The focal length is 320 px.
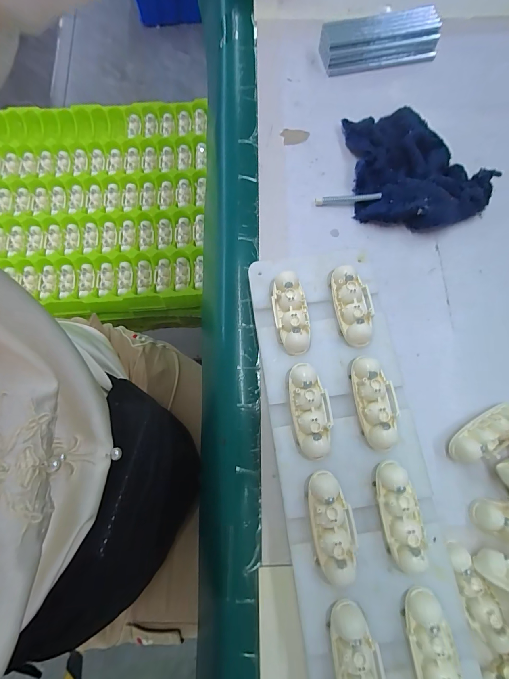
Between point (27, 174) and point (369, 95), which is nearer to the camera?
point (369, 95)

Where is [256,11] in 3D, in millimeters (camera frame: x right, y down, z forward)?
(2, -365, 359)

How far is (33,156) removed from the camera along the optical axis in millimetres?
581

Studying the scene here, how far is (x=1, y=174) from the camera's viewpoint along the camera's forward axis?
57.3 centimetres

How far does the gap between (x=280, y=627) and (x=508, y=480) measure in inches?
7.10

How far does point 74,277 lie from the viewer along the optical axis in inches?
20.58

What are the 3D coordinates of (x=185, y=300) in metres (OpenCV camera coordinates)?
(-0.106, -0.060, 0.496)

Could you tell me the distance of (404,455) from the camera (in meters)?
0.22

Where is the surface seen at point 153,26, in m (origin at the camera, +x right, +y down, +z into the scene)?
(-0.508, -1.569, 1.613)

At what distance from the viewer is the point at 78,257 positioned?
0.52 meters

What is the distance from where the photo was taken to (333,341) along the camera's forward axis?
0.798ft

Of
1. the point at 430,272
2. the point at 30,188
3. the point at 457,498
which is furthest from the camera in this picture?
the point at 30,188

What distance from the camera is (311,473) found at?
0.717ft

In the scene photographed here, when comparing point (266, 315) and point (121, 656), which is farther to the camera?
point (121, 656)

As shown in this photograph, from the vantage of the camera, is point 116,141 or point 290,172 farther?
point 116,141

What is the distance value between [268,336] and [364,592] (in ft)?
0.57

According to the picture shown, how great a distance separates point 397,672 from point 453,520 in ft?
0.32

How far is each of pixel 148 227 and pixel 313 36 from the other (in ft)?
1.12

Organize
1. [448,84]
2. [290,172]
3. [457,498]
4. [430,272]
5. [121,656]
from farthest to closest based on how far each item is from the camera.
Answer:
1. [121,656]
2. [448,84]
3. [290,172]
4. [430,272]
5. [457,498]

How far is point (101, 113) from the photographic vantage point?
60.3cm

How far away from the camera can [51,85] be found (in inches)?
60.65

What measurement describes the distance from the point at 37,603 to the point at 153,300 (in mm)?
371

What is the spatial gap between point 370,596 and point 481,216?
315 mm
